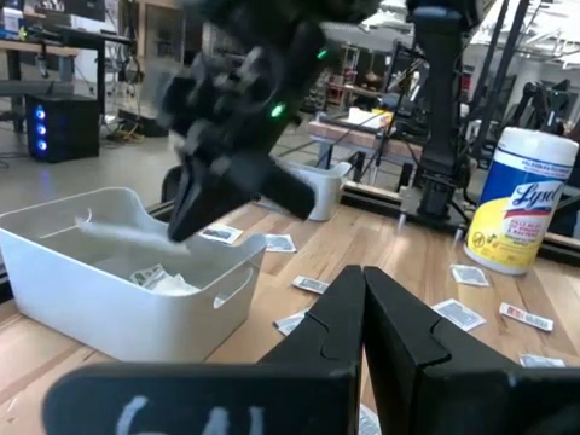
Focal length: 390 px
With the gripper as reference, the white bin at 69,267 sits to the left.
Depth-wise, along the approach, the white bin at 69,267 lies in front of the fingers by 16cm.
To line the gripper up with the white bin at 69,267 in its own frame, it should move 20cm to the left and 7cm down.
